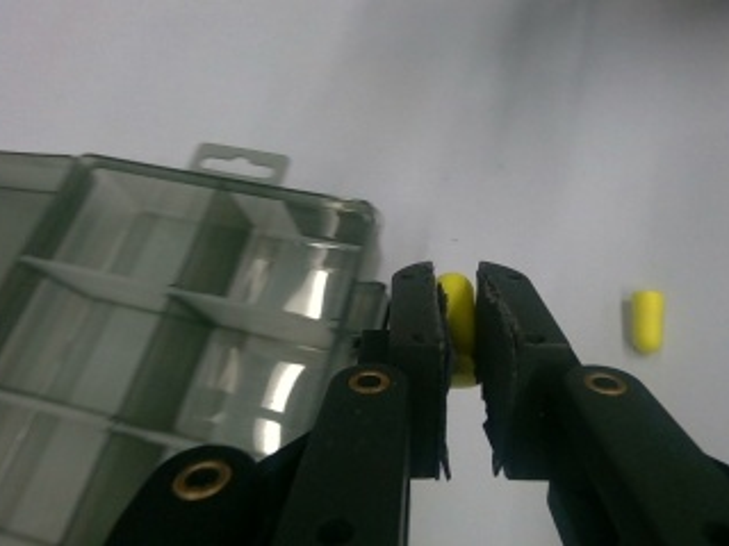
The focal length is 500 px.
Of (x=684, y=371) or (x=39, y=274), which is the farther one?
(x=39, y=274)

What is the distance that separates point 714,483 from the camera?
0.05m

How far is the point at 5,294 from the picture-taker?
19.9 cm

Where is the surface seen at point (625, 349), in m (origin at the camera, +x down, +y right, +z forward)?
(0.032, 0.108, 0.195)

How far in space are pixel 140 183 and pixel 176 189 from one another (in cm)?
1.8

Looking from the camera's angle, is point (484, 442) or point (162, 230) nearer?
point (484, 442)

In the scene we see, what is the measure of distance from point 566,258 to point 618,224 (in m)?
0.03

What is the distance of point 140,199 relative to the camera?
0.23m

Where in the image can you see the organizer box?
[144,331]

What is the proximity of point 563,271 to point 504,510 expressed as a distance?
0.10 m

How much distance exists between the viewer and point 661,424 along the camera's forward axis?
5.9 cm

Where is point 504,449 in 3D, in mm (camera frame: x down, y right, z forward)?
(29, 23, 78)

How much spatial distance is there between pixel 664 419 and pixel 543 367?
0.02 meters

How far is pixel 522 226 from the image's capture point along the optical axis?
223 millimetres

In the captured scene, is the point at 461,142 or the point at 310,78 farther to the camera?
the point at 310,78

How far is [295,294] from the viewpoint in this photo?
8.75 inches

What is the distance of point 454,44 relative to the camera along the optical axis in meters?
0.27

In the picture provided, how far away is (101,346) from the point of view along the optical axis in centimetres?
22.6
